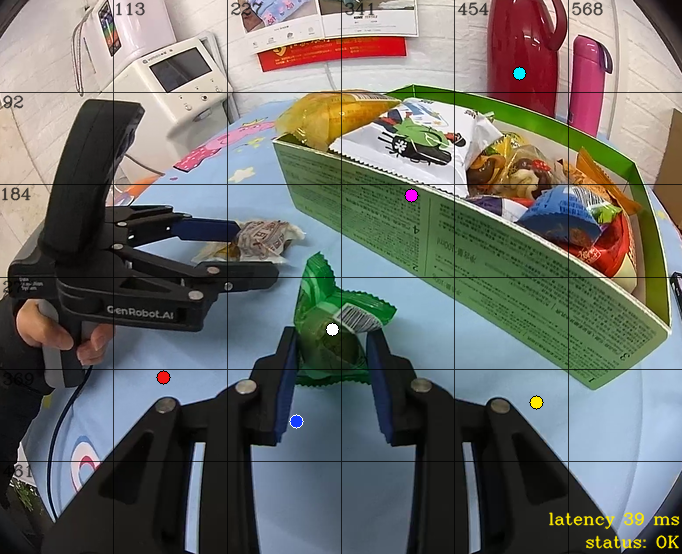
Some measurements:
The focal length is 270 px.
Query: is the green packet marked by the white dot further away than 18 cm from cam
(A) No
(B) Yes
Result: A
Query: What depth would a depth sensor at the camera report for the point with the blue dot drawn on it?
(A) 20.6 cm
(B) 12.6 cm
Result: B
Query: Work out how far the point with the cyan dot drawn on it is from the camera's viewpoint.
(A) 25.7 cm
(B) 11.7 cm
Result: A
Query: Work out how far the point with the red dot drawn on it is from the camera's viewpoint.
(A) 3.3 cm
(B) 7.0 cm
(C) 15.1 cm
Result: C
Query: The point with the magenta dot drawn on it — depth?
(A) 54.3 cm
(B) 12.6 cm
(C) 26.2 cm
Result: B
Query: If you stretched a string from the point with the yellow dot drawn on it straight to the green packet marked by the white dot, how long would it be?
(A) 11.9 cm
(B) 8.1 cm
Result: A
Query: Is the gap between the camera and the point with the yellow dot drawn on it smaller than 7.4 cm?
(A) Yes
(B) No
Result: B
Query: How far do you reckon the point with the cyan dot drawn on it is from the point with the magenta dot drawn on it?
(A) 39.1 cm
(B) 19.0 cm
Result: A
